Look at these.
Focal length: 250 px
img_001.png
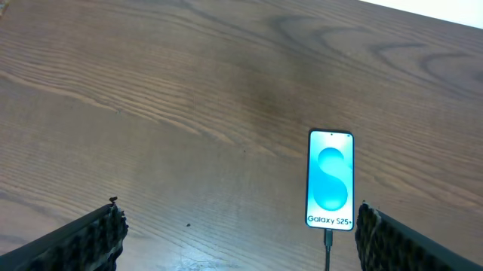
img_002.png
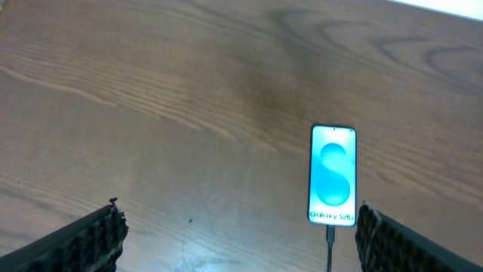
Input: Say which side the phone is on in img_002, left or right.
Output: right
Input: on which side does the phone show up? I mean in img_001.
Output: right
